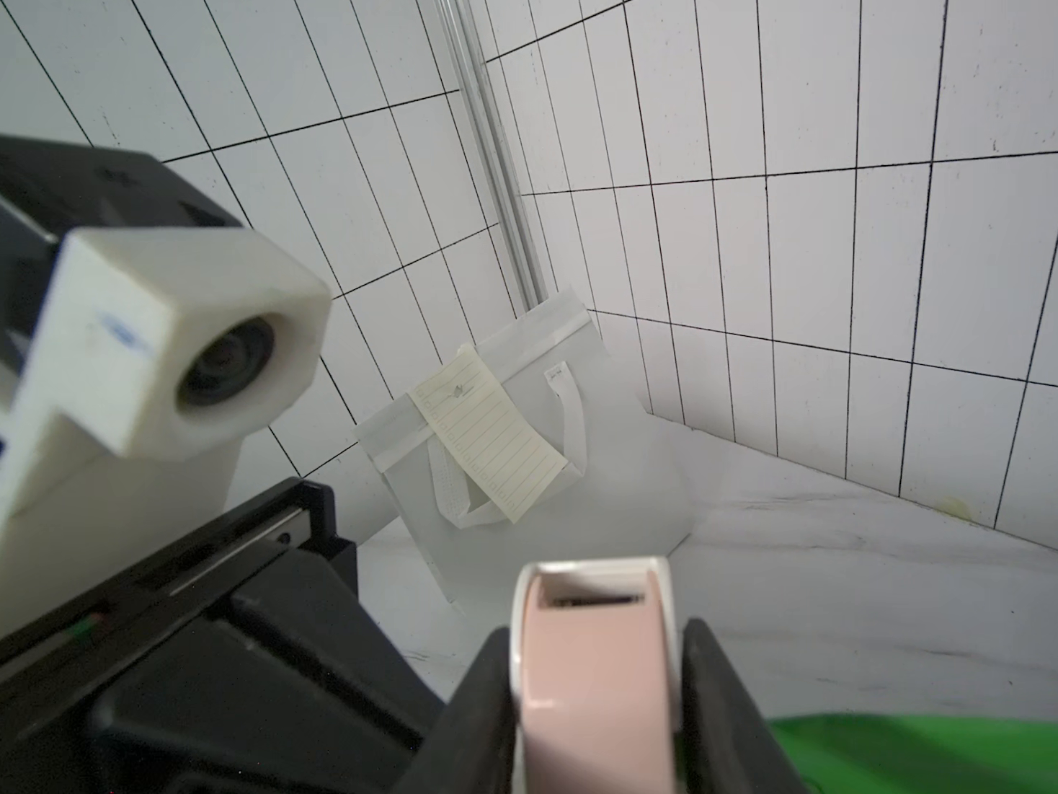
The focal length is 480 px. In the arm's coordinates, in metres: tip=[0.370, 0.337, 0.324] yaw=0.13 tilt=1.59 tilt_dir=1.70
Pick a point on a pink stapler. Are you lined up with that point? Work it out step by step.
Pink stapler: pixel (594, 660)
Where the gripper would land, going straight down: (598, 650)
Gap right in the image: about 0.003 m
Gap up in the image: about -0.010 m
Image right, in the arm's axes = (cos(yaw), sin(yaw)) = (cos(0.13), sin(0.13)) = (0.992, 0.130)
Image up, in the arm's axes = (-sin(yaw), cos(yaw)) = (-0.130, 0.992)
Move = gap right * image right + gap up * image up = 0.003 * (0.992, 0.130) + (-0.010) * (-0.130, 0.992) = (0.004, -0.010) m
Target = tip + move = (0.370, 0.337) + (0.004, -0.010) = (0.374, 0.327) m
Length of the move = sqrt(0.004^2 + (-0.010)^2) = 0.011 m
Lined up (within 0.02 m)? 0.011 < 0.02, so yes
